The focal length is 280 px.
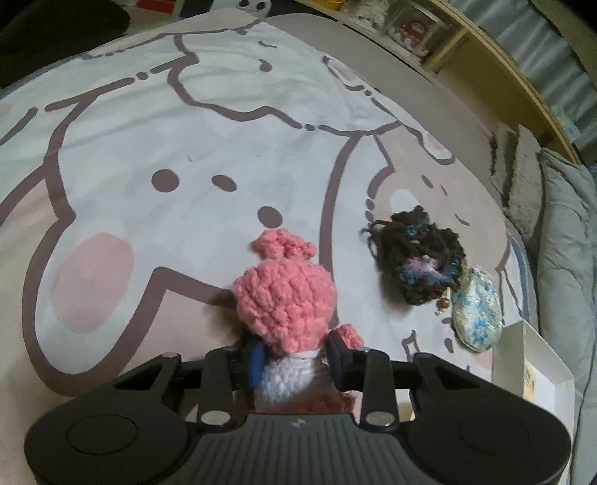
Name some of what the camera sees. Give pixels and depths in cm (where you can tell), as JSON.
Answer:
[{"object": "cartoon bedsheet", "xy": [149, 149], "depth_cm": 16.9}, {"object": "grey quilt", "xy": [567, 243]}, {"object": "dark pouch", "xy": [417, 254], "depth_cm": 21.0}, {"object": "satin pouch", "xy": [476, 309], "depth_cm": 25.5}]

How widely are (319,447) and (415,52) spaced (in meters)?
1.113

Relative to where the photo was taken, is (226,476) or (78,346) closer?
(226,476)

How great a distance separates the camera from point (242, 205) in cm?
19.5

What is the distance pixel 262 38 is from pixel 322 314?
43.8 centimetres

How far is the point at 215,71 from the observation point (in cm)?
23.9

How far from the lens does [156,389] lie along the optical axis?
7.0cm

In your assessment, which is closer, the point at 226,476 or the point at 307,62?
the point at 226,476

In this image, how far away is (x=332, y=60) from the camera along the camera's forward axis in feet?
1.245

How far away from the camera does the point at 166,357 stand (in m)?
0.092

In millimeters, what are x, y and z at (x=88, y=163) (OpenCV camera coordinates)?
(-142, -74, 138)

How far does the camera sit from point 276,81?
28.8 centimetres

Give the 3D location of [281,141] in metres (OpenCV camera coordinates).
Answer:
(-0.015, -0.125, 0.243)

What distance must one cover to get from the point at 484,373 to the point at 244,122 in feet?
1.231

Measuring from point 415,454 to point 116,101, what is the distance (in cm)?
28.4

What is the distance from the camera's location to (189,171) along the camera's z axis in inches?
7.15

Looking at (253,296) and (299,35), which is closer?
(253,296)

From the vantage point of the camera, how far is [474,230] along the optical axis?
36.9 cm
